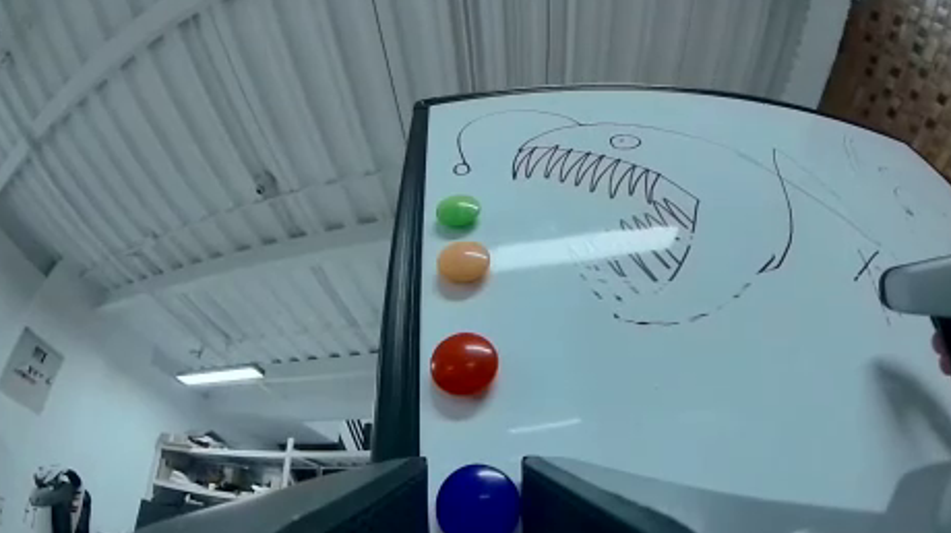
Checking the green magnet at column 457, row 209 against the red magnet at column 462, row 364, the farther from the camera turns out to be the green magnet.
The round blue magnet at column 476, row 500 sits 99 mm from the camera.
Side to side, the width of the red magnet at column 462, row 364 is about 28 mm.
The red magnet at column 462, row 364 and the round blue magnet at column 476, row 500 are 53 mm apart.
